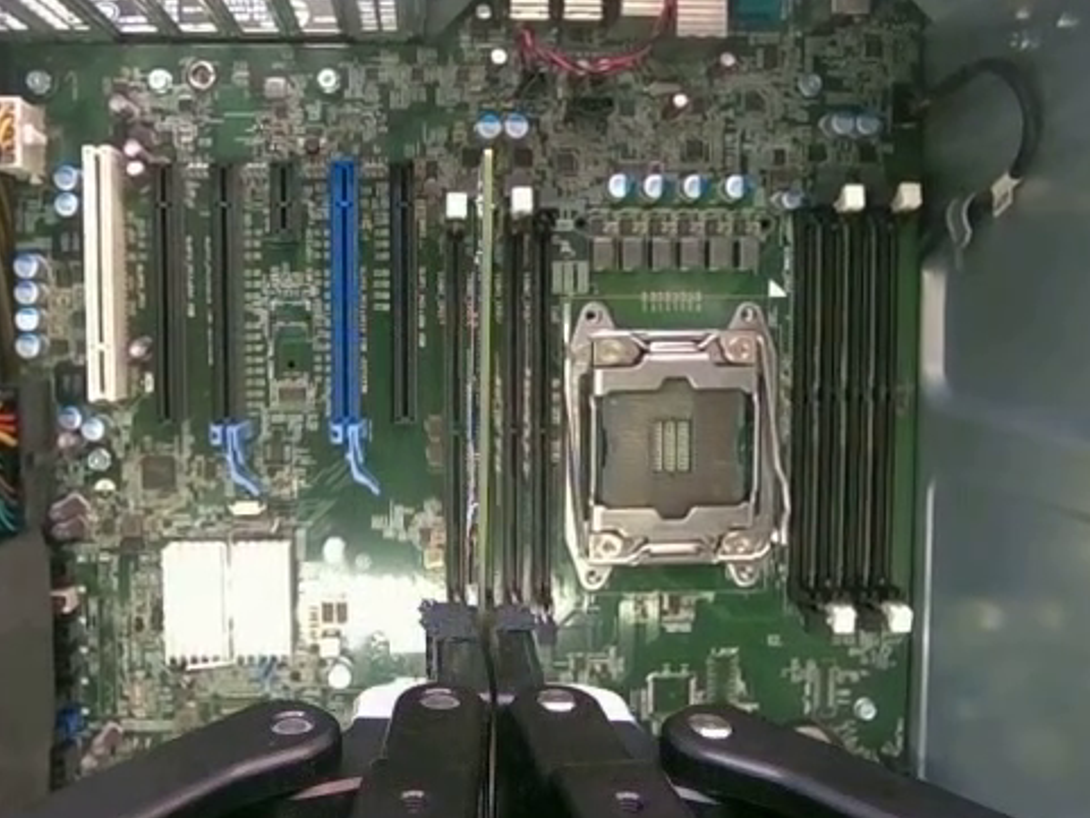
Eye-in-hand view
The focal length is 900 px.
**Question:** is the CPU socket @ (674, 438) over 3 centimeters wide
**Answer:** yep

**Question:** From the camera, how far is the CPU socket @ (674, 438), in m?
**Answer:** 0.319 meters

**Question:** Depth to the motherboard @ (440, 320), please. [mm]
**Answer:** 317 millimeters

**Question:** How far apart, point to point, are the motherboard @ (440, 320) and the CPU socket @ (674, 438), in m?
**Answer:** 0.093 meters

